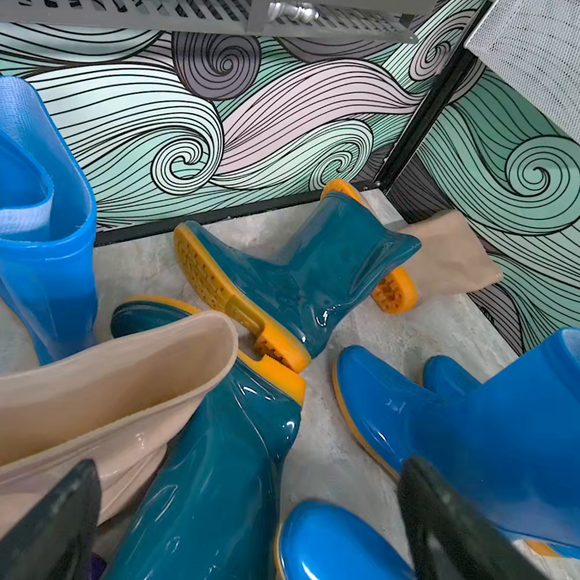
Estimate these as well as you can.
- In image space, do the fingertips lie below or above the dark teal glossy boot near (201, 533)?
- Above
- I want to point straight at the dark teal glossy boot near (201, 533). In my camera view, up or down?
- Down
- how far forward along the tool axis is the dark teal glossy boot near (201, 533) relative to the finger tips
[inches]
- ~4.6 in
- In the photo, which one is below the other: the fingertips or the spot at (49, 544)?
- The spot at (49, 544)
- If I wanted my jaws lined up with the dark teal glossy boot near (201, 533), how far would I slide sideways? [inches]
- Left: 1.7 in
